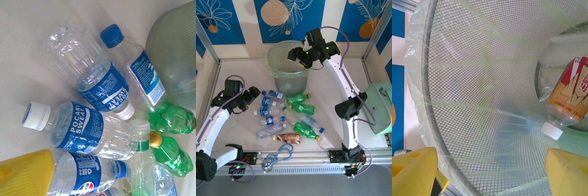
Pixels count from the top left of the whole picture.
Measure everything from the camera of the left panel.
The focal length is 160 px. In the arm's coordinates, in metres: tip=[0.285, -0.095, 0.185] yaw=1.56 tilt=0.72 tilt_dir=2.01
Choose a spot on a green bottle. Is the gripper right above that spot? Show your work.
Green bottle: at (172, 155)
Going straight down, the gripper lands at: (58, 114)
Offset right in the image ~ 0.212 m
Offset up in the image ~ -0.121 m
Image right, in the arm's axes = (cos(yaw), sin(yaw)) = (cos(1.56), sin(1.56)) = (0.011, 1.000)
Image up, in the arm's axes = (-sin(yaw), cos(yaw)) = (-1.000, 0.011)
Move = offset right * image right + offset up * image up = 0.212 * (0.011, 1.000) + (-0.121) * (-1.000, 0.011) = (0.123, 0.211) m
New position = tip + move = (0.285, -0.095) + (0.123, 0.211) = (0.408, 0.116) m
Length of the move = sqrt(0.123**2 + 0.211**2) = 0.244 m
Lined up (within 0.02 m)? 0.244 >= 0.02, so no
